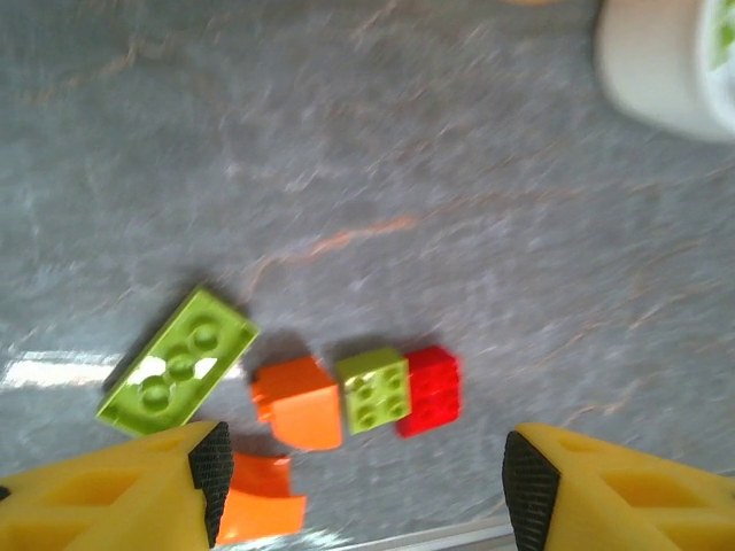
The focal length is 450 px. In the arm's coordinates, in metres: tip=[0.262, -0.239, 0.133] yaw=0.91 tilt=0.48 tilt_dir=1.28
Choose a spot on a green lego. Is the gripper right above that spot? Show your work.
Green lego: pixel (202, 339)
Spot straight below the gripper: (249, 288)
Error right in the image ≈ -0.023 m
Error up in the image ≈ -0.016 m
Image right, in the arm's axes = (cos(yaw), sin(yaw)) = (cos(0.91), sin(0.91)) = (0.614, 0.790)
Image up, in the arm's axes = (-sin(yaw), cos(yaw)) = (-0.790, 0.614)
Move = error right * image right + error up * image up = -0.023 * (0.614, 0.790) + (-0.016) * (-0.790, 0.614) = (-0.001, -0.028) m
New position = tip + move = (0.262, -0.239) + (-0.001, -0.028) = (0.261, -0.267) m
Length of the move = sqrt((-0.001)^2 + (-0.028)^2) = 0.028 m
Lined up (within 0.02 m)? 0.028 >= 0.02, so no
